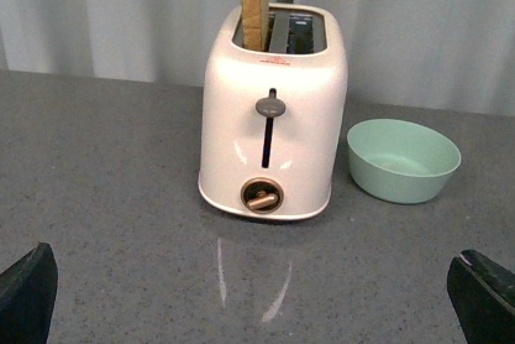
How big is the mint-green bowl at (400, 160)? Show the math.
True size ≈ 11.1 cm
Opposite edges: (350, 156), (457, 167)
Size in the image = √((457 - 350)² + (167 - 156)²) = 108 px
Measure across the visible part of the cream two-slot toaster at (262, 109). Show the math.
True size ≈ 11.9 cm
Opposite edges: (204, 104), (341, 118)
Size in the image = √((341 - 204)² + (118 - 104)²) = 138 px
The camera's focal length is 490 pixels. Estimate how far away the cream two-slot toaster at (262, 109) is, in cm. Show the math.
Depth = focal length × true size / size in the image = 490 × 11.9 / 138 = 42.3 cm
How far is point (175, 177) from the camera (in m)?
0.552
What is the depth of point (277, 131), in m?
0.416
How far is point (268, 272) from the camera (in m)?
0.431
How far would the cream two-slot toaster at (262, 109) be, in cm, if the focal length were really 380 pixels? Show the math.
Depth = focal length × true size / size in the image = 380 × 11.9 / 138 = 32.8 cm
